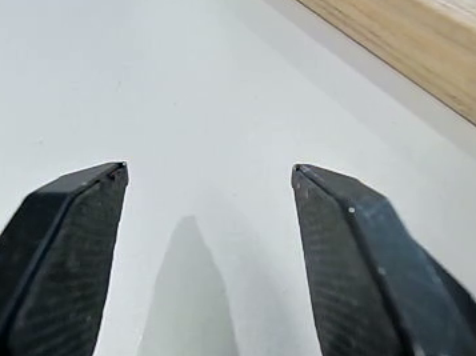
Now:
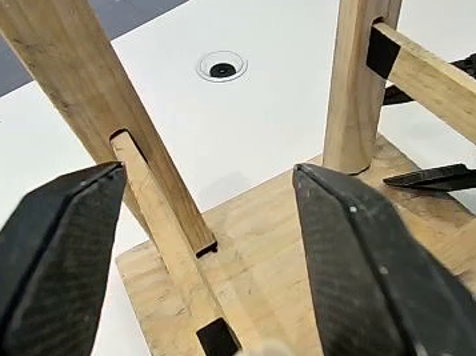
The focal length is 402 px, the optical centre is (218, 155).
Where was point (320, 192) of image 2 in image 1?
on the gripper
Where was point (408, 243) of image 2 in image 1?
on the gripper
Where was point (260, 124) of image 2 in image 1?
out of view
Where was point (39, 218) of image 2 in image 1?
on the gripper
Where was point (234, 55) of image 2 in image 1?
out of view
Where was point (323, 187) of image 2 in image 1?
on the gripper
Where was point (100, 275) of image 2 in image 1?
on the gripper
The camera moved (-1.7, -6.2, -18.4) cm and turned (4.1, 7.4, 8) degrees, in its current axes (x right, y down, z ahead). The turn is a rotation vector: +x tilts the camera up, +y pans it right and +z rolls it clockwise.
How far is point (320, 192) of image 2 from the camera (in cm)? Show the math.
In image 1: it moves with the camera, so can't triangulate
Depth by eye ≈ 8.1 cm
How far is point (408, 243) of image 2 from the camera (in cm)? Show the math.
In image 1: it moves with the camera, so can't triangulate
Depth by eye ≈ 6.4 cm
